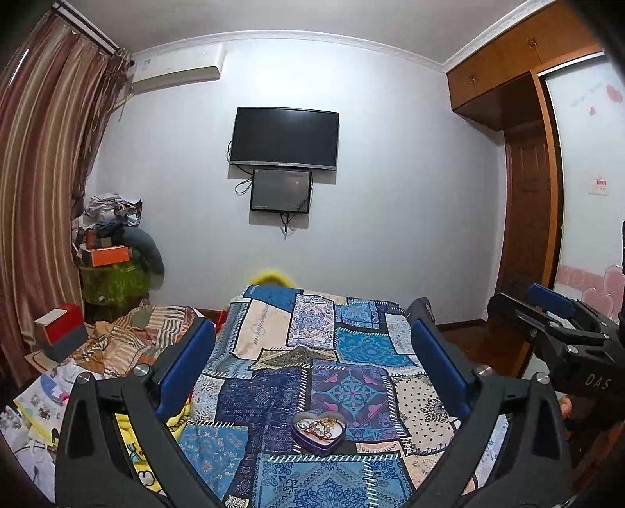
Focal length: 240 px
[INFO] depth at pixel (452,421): 0.34 m
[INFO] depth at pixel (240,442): 0.34 m
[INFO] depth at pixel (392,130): 1.62 m
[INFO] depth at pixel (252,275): 1.68 m
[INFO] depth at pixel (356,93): 1.55 m
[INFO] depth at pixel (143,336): 0.82 m
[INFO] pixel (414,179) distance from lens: 1.69 m
